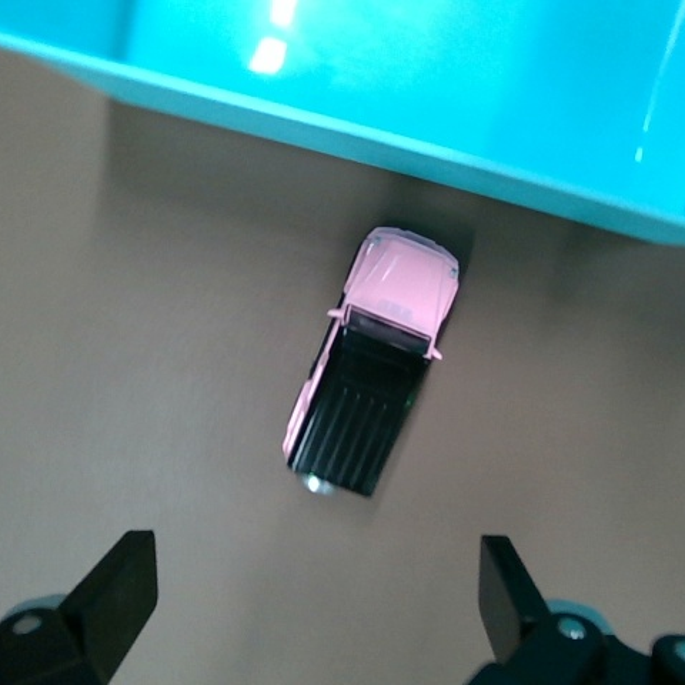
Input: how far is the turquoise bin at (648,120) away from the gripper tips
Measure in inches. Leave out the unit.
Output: 10.5
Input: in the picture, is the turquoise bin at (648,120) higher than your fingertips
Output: yes
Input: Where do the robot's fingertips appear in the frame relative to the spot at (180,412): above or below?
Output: below
